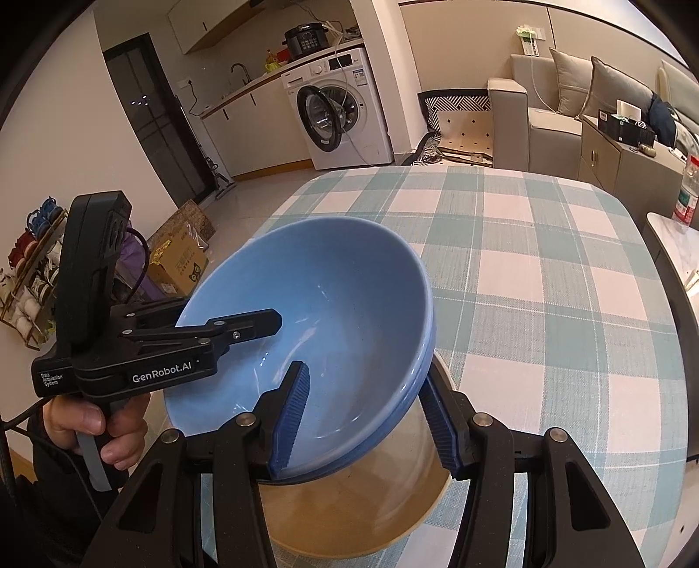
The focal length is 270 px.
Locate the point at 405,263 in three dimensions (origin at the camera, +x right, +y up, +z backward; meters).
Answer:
(0.022, 0.020, -0.136)

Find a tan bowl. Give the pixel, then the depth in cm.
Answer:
[350, 503], 15.1 cm

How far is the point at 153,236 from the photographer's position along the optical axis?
4.206 ft

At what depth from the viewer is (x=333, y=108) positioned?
1.15 m

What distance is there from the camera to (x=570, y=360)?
18.4 centimetres

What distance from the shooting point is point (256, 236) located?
46.7 cm

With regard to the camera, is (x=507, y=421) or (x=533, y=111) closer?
(x=507, y=421)

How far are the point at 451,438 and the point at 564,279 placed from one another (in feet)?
0.89

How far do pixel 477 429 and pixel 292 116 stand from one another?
7.006 feet

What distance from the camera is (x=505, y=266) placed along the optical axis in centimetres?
27.3

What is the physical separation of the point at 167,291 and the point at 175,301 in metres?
1.36

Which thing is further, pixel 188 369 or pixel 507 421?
pixel 507 421

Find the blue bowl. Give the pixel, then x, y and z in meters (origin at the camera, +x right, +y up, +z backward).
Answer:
[315, 323], at (-0.035, -0.016, -0.195)

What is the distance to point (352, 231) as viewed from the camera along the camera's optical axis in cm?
16.7

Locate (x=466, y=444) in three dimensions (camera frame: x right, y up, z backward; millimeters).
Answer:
(31, -43, -68)

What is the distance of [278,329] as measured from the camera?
0.18 metres

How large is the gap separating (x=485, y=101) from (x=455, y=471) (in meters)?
2.11

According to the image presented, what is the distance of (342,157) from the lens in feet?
5.37
